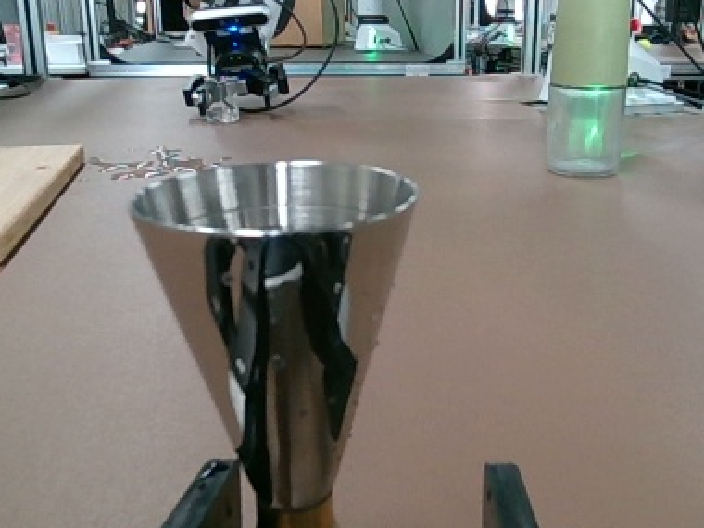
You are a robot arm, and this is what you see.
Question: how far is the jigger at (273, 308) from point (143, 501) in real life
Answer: 15 cm

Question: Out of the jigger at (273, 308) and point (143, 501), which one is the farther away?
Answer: Point (143, 501)

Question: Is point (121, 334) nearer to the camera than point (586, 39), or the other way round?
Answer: Point (121, 334)

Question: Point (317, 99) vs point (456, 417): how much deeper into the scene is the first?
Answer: 106 cm

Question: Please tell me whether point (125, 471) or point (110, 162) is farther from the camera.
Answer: Point (110, 162)

